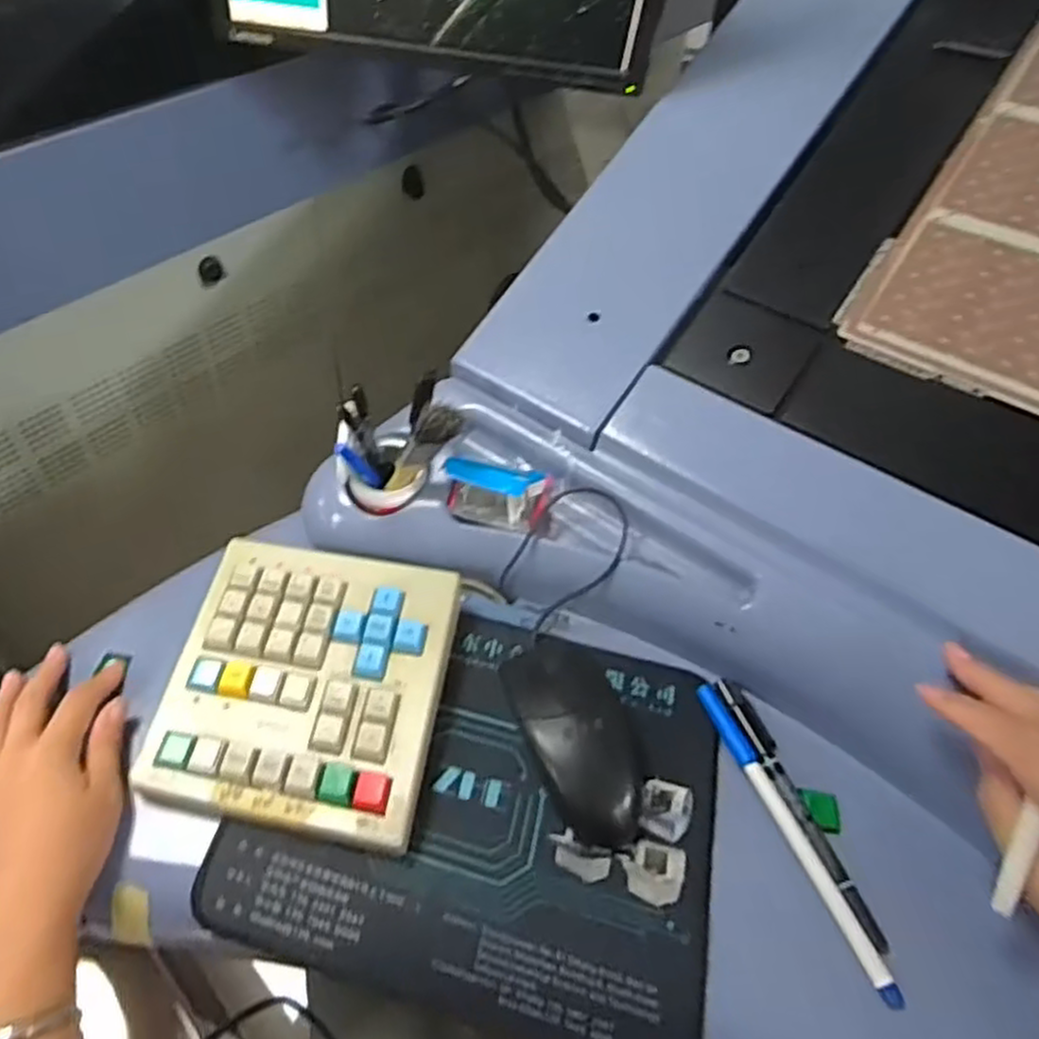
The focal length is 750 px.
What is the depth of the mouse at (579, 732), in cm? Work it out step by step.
Opposite edges: (536, 639), (624, 849)
Real size across the view ≈ 13.0 cm
Apparent size = sqrt((624 - 536)^2 + (849 - 639)^2) = 228 px
Distance = focal length * real size / apparent size = 750 * 13.0 / 228 = 42.8 cm
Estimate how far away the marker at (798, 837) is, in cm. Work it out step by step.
Opposite edges: (707, 684), (904, 1005)
Real size across the view ≈ 20.1 cm
Apparent size = sqrt((904 - 707)^2 + (1005 - 684)^2) = 377 px
Distance = focal length * real size / apparent size = 750 * 20.1 / 377 = 40.0 cm
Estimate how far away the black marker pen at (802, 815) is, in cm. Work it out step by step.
Opposite edges: (716, 680), (888, 953)
Real size across the view ≈ 17.6 cm
Apparent size = sqrt((888 - 716)^2 + (953 - 680)^2) = 323 px
Distance = focal length * real size / apparent size = 750 * 17.6 / 323 = 40.9 cm
